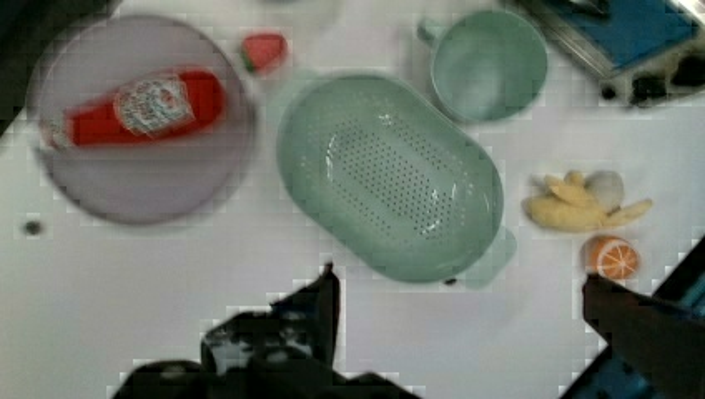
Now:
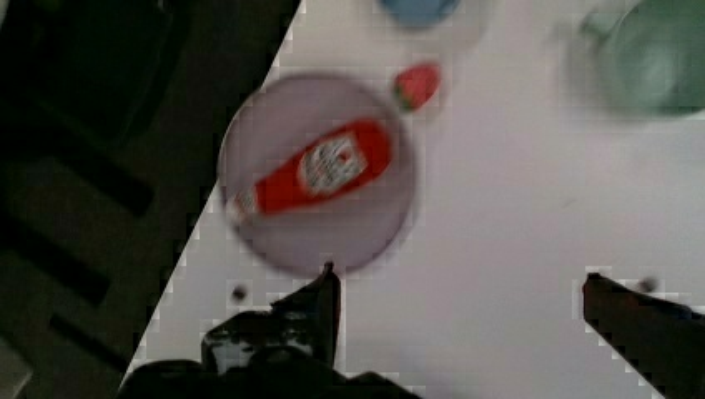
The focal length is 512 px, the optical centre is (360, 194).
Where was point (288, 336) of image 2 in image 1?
on the gripper
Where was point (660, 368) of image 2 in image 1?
on the gripper
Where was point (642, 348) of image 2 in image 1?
on the gripper
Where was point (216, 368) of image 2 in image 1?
on the gripper
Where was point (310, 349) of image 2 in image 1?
on the gripper
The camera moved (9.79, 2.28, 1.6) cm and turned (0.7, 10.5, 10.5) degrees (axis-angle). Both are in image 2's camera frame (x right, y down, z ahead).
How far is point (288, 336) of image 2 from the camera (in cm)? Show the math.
Same point in image 1: it moves with the camera, so can't triangulate
Estimated depth ≈ 11.1 cm
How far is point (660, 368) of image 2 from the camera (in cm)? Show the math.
Same point in image 1: it moves with the camera, so can't triangulate
Estimated depth ≈ 13.0 cm
